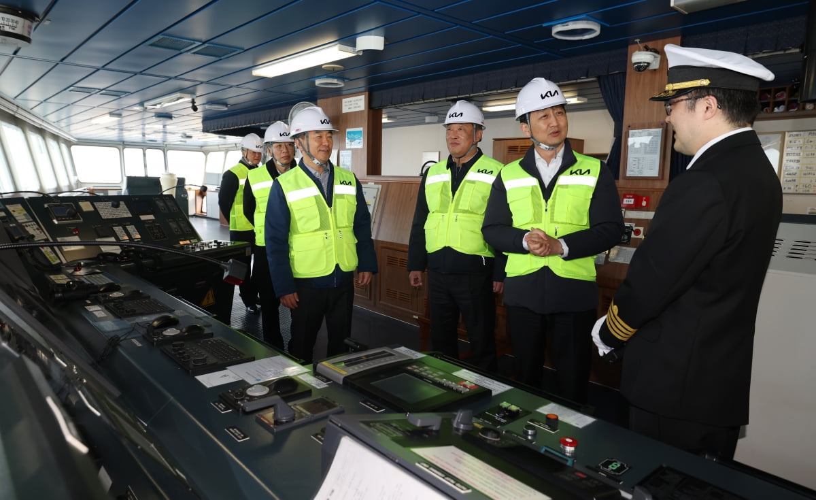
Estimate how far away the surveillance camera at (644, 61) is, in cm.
352.9
